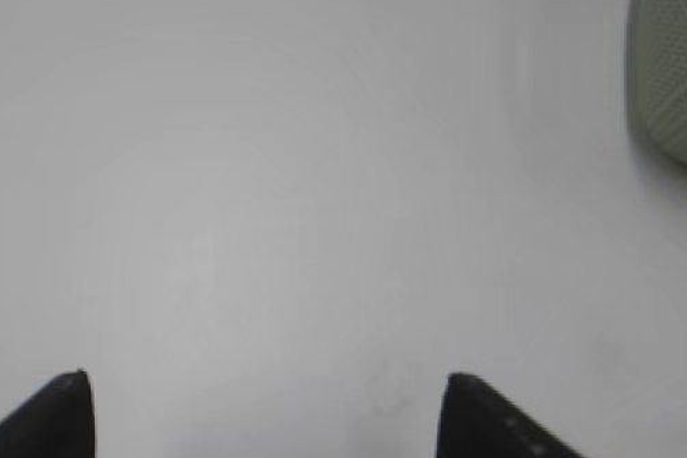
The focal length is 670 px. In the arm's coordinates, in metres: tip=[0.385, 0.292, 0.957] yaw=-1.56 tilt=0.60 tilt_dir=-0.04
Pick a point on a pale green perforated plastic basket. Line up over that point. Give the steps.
Pale green perforated plastic basket: at (667, 59)
Where the gripper would land: (245, 420)
Offset right in the picture ≈ 0.203 m
Offset up in the picture ≈ 0.173 m
Picture right, in the arm's axes = (cos(yaw), sin(yaw)) = (cos(-1.56), sin(-1.56)) = (0.011, -1.000)
Picture up, in the arm's axes = (-sin(yaw), cos(yaw)) = (1.000, 0.011)
Move = offset right × picture right + offset up × picture up = 0.203 × (0.011, -1.000) + 0.173 × (1.000, 0.011) = (0.175, -0.201) m
New position = tip + move = (0.385, 0.292) + (0.175, -0.201) = (0.560, 0.091) m
Length of the move = √(0.175² + (-0.201)²) = 0.267 m
Lined up already (within 0.02 m)? 0.267 ≥ 0.02, so no
